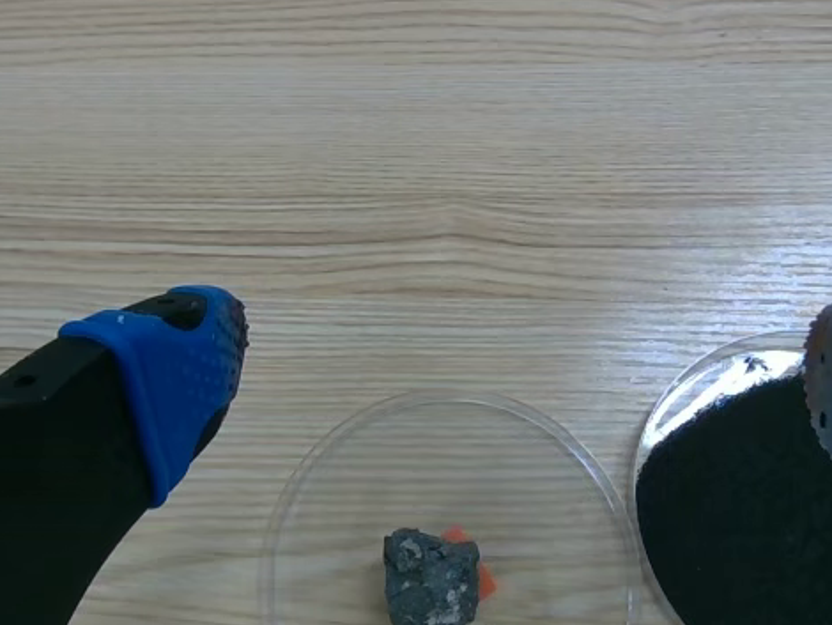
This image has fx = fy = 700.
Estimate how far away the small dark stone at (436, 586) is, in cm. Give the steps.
True size ≈ 2.2 cm
Edge pixels: (386, 586), (478, 586)
Size in pixels = 478 − 386 = 92 px
Distance from the camera = focal length × true size / size in pixels = 700 × 2.2 / 92 = 16.7 cm
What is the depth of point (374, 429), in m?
0.20
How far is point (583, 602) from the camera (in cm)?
17.5
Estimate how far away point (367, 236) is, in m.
0.22
